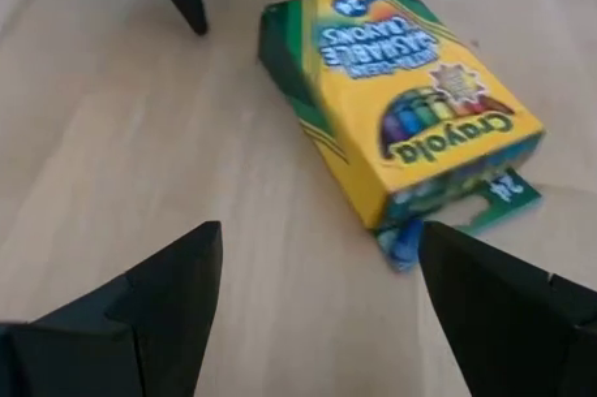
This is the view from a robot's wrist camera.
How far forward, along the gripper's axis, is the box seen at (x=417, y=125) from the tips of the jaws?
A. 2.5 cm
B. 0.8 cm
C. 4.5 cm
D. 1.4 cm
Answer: C
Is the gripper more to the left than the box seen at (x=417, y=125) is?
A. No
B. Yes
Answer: B
